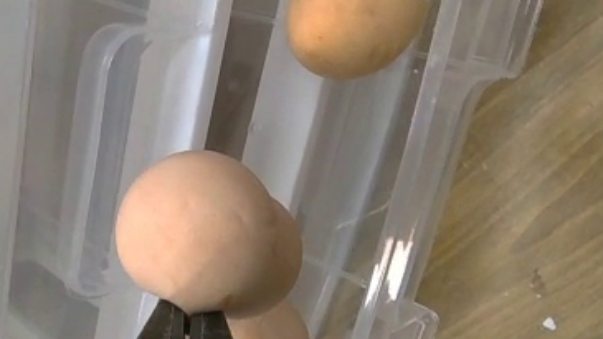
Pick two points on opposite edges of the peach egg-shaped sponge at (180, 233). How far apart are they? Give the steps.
Real size: about 3.5 cm
Opposite edges: (116, 233), (281, 233)
Apparent size = 281 - 116 = 165 px
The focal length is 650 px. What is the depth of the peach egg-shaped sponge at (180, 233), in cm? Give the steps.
Depth = focal length * real size / apparent size = 650 * 3.5 / 165 = 13.8 cm
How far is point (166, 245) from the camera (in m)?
0.13
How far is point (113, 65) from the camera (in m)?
0.17
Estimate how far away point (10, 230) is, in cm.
15.7
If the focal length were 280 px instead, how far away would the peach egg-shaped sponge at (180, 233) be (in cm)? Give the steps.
Depth = focal length * real size / apparent size = 280 * 3.5 / 165 = 5.9 cm
